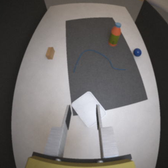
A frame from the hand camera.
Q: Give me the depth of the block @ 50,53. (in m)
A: 0.431 m.
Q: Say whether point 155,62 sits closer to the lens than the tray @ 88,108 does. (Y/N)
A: N.
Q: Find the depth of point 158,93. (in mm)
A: 563 mm.
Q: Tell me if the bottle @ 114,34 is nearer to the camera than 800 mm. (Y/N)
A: Y.
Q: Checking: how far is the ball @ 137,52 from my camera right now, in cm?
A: 41.4 cm.
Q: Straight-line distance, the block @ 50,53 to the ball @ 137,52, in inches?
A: 17.8 in.
